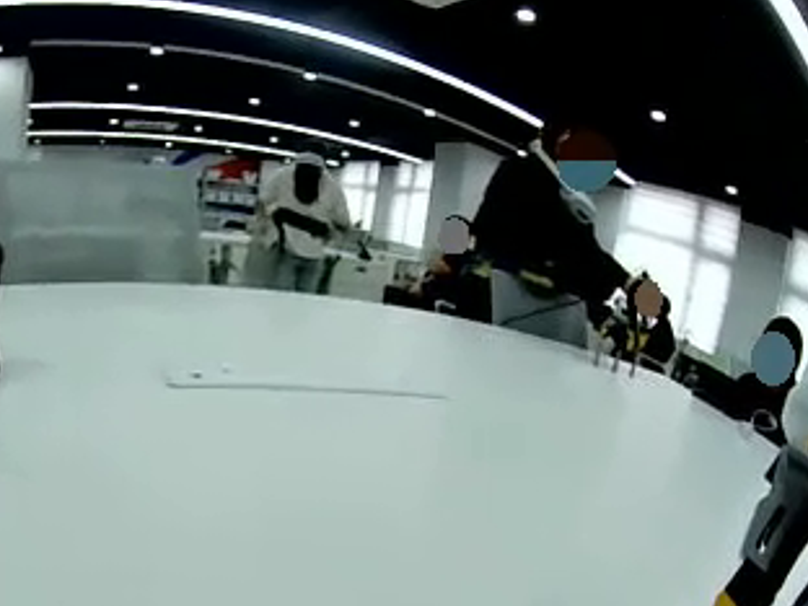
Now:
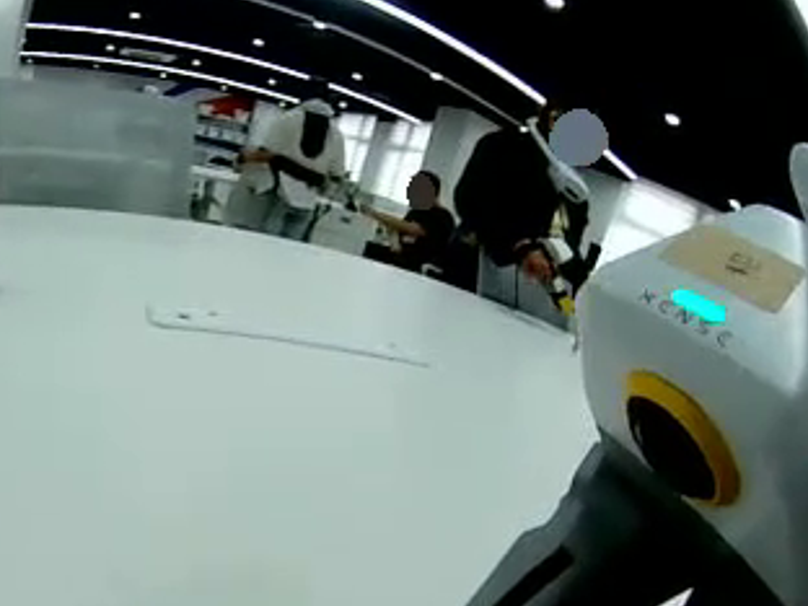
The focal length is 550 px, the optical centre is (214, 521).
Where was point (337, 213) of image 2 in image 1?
[351, 263]
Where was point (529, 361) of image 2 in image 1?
[552, 386]
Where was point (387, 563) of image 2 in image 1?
[412, 592]
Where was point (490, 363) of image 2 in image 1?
[512, 391]
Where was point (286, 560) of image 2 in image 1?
[308, 597]
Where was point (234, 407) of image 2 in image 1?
[253, 457]
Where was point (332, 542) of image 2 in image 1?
[355, 576]
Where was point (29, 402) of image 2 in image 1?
[51, 466]
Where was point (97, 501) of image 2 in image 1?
[117, 553]
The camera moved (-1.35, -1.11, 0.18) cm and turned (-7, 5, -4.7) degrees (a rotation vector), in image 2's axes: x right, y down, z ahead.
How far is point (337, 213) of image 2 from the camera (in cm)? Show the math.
Match in image 1: (351, 263)
Lens distortion: too large to triangulate
Depth ~ 286.4 cm
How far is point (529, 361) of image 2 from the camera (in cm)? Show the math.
Match in image 1: (552, 386)
Lens distortion: too large to triangulate
Depth ~ 76.1 cm
